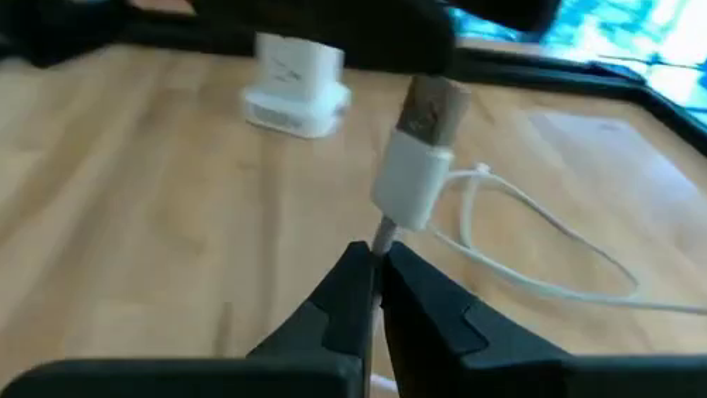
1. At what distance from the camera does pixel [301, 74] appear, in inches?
~14.5 inches.
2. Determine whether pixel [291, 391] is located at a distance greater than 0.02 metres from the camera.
Yes.
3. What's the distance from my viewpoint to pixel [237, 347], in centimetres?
~23.2 centimetres.
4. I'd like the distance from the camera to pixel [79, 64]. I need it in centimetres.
~44.5 centimetres.
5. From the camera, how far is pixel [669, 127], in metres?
~0.549 metres.
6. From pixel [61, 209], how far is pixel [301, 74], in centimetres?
~19.9 centimetres.
